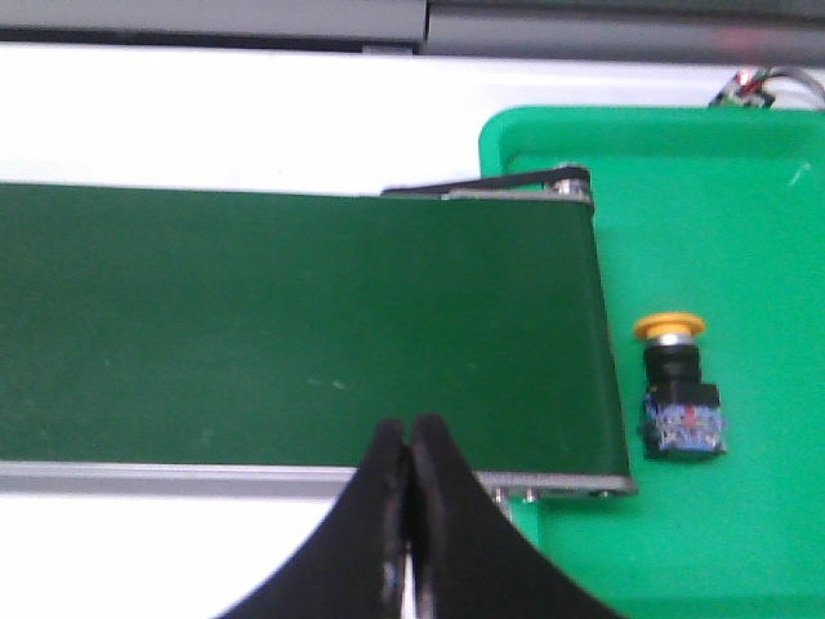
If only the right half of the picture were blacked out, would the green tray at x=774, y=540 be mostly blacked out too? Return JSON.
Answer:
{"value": "yes"}
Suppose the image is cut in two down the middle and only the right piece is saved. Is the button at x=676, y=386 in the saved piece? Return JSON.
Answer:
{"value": "yes"}
